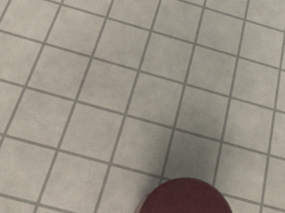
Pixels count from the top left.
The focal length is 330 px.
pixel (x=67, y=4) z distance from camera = 225 mm
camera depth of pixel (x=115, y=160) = 195 mm
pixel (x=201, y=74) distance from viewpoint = 217 mm
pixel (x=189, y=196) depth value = 144 mm
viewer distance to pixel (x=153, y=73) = 214 mm
